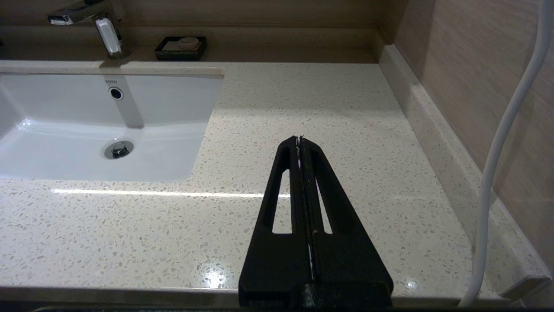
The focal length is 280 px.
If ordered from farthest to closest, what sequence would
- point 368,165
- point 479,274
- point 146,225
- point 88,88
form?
point 88,88 → point 368,165 → point 146,225 → point 479,274

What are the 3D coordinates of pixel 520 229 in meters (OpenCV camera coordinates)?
(0.217, 0.065, 0.247)

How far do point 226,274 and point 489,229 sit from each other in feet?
0.812

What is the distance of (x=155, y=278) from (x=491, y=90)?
380 mm

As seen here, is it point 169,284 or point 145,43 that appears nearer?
point 169,284

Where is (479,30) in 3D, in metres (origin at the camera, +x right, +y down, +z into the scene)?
(0.222, -0.140, 0.306)

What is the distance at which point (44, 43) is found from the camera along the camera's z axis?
625 mm

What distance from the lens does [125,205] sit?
0.305 metres

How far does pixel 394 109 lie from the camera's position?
43.7 cm

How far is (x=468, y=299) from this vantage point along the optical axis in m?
0.225

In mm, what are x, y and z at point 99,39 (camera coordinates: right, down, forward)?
(-402, -263, 619)

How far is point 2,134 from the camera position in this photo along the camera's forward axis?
522mm

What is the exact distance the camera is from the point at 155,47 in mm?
597

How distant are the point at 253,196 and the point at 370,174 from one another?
14.7 cm

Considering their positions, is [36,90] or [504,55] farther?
[36,90]

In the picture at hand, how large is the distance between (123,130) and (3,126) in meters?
0.231

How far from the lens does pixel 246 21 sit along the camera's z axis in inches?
23.84

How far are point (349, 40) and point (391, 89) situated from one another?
0.196m

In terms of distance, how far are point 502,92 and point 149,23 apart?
0.646 metres

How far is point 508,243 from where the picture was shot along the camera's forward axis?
23.8 cm

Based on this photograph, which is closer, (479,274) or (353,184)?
(479,274)

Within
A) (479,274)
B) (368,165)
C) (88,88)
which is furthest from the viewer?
(88,88)

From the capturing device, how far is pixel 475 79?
0.311 meters
